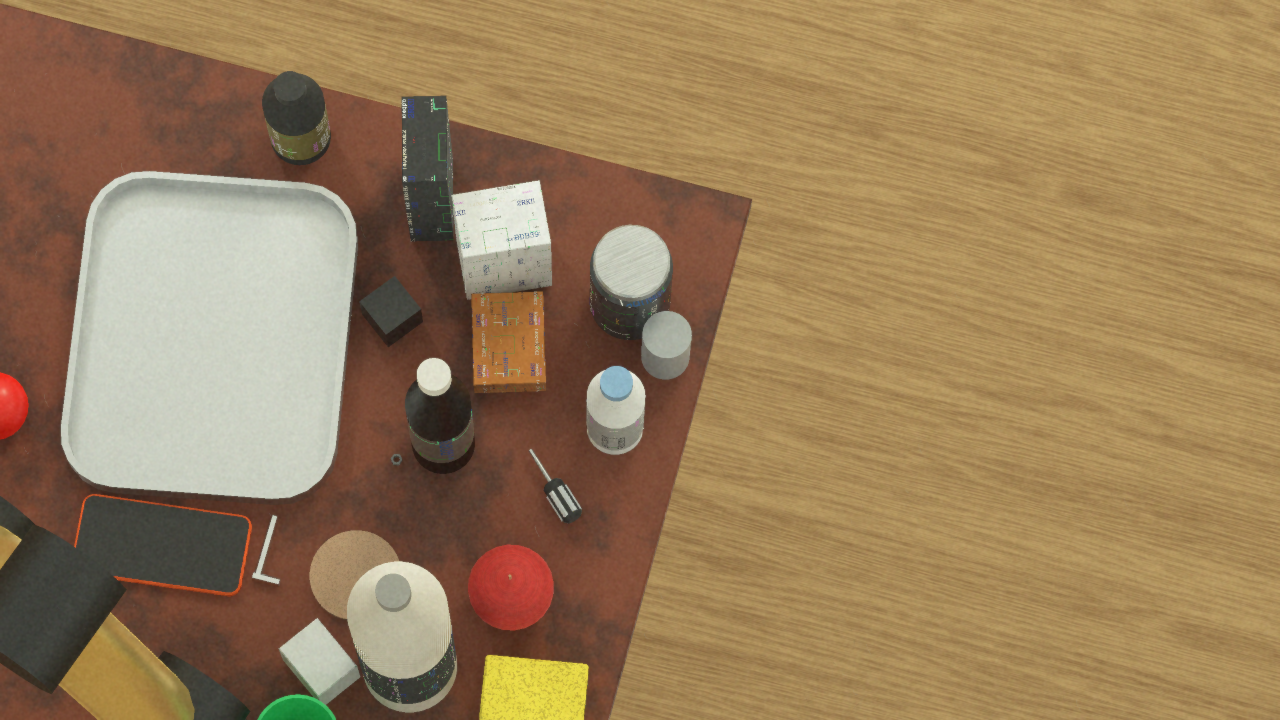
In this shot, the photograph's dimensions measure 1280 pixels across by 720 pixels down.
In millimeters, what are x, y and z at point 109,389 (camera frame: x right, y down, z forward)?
(-503, 28, 3355)

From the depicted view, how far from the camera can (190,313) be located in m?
3.378

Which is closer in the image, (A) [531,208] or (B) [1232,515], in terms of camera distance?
(A) [531,208]

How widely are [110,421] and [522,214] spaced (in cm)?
44.2

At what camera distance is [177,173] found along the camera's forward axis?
11.143 feet

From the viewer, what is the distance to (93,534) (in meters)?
3.309

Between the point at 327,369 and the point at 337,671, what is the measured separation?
30.7 centimetres

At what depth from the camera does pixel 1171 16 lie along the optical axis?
4.367 meters

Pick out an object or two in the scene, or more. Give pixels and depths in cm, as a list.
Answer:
- box [503, 239]: 327.2 cm

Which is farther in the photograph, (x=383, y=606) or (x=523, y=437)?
(x=523, y=437)

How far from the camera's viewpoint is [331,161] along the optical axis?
3.428 m

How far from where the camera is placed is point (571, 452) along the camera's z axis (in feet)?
10.984

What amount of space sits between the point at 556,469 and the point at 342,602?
23.7cm

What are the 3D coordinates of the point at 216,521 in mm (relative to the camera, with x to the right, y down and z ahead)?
(-397, 151, 3315)

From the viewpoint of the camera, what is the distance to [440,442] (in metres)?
3.232

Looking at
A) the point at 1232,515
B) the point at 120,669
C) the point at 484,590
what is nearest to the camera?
the point at 120,669

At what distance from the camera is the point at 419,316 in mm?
3359

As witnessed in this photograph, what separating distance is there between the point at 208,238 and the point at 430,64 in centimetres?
97.8
